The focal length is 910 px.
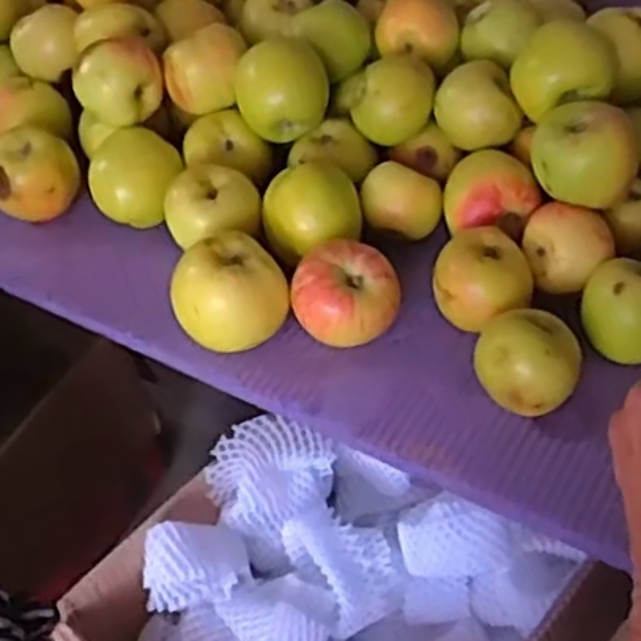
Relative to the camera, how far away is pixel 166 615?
0.728 m

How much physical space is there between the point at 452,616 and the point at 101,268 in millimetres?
402

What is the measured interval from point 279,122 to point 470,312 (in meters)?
0.196

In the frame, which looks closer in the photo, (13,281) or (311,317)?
(311,317)

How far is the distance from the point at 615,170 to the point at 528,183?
57mm

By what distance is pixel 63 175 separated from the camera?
0.673 metres

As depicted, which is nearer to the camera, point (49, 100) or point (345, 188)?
point (345, 188)

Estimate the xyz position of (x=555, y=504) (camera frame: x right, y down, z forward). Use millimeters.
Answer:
(131, 103, 500)

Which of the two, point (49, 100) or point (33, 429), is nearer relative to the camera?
point (49, 100)

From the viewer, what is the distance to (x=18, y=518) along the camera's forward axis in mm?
912

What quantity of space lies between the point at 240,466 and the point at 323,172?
27.0 cm

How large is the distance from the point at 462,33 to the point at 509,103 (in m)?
0.097

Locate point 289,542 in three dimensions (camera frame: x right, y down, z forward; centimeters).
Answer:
(-2.4, 17.8, 73.7)

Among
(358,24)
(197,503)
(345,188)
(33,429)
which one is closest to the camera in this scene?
(345,188)

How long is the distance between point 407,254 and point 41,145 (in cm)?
27.2

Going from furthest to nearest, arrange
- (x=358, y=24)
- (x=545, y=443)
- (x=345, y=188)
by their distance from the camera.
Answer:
(x=358, y=24) → (x=345, y=188) → (x=545, y=443)

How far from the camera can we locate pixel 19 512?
0.909m

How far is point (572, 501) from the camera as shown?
0.502 meters

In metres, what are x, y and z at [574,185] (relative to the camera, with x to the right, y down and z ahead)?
(0.161, -0.085, 0.565)

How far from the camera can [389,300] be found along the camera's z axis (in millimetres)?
559

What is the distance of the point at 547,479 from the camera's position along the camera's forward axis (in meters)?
0.509

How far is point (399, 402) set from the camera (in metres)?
0.557

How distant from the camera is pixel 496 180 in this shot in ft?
1.944
